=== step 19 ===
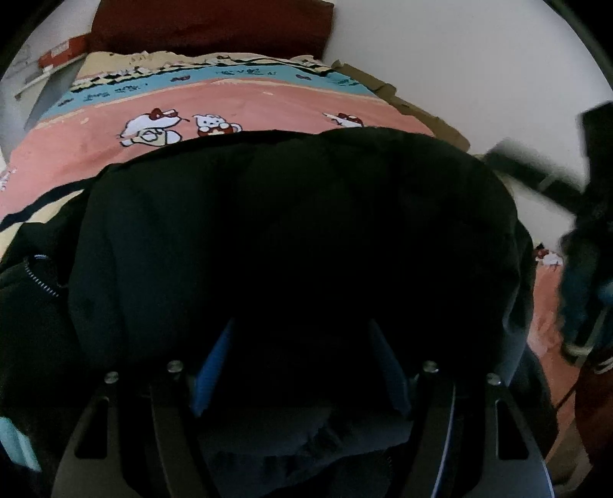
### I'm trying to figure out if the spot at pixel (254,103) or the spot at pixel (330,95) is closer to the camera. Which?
the spot at pixel (254,103)

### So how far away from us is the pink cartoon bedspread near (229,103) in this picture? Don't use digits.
forty-nine centimetres

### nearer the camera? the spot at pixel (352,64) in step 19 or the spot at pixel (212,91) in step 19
the spot at pixel (212,91) in step 19

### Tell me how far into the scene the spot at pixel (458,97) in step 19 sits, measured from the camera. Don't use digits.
sixty-four centimetres

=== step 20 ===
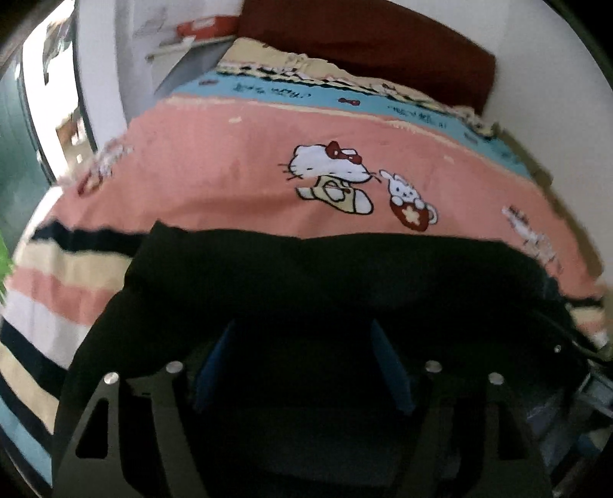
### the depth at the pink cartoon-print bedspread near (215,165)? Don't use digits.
thirty-two centimetres

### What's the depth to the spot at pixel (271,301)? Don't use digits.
thirteen centimetres

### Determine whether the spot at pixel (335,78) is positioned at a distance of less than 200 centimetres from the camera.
yes

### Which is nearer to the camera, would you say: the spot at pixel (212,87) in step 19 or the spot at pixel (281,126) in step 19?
the spot at pixel (281,126) in step 19

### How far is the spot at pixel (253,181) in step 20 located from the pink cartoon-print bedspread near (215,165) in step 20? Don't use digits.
seven centimetres

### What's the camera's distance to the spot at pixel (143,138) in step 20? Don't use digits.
thirty-six centimetres

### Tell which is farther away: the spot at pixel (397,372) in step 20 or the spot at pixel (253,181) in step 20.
the spot at pixel (253,181) in step 20

